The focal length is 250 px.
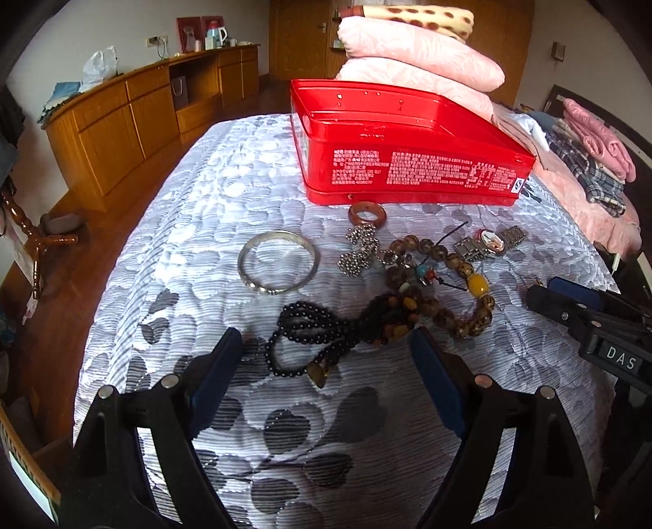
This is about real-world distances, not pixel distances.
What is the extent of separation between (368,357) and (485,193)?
0.206 m

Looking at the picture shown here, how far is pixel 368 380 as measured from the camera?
114 millimetres

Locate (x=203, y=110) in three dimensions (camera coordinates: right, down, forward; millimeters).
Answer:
(-954, -1204, 1475)

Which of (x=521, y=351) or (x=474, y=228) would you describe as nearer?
(x=521, y=351)

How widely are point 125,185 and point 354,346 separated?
1.615 m

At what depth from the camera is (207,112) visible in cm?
153.0

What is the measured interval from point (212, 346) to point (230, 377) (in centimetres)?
3.3

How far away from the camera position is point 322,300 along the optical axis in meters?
0.142

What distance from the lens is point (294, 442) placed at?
9.2 cm

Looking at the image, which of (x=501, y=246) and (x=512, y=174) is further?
(x=512, y=174)

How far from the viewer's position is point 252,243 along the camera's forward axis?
0.165m

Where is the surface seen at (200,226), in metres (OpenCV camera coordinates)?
(-0.099, -0.032, 0.176)

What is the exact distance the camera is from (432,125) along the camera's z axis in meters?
0.363

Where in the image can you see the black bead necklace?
(303, 339)

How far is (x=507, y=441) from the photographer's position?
86 mm

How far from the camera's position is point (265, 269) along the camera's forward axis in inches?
6.04

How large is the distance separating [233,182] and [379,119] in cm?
27.2

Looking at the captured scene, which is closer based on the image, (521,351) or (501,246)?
(521,351)
